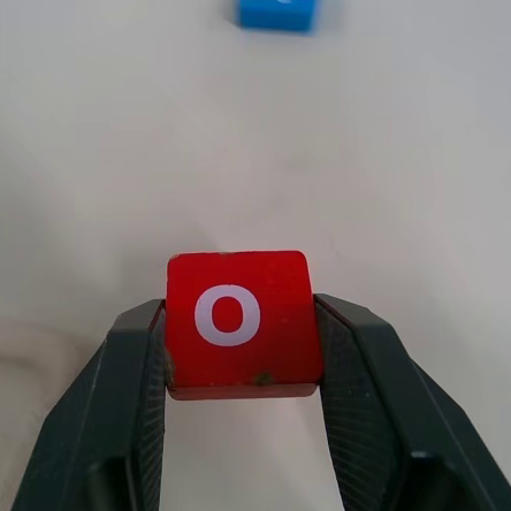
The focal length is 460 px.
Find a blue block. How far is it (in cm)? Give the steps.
Pixel: (287, 20)
Edge pixels: (238, 16), (313, 16)
Apparent size = 313 − 238 = 75 px
Real size ≈ 2.6 cm
Depth = focal length × real size ÷ apparent size = 460 × 2.6 ÷ 75 = 15.9 cm
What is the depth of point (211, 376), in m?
0.091
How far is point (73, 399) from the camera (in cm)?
6.6
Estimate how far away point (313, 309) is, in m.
0.096
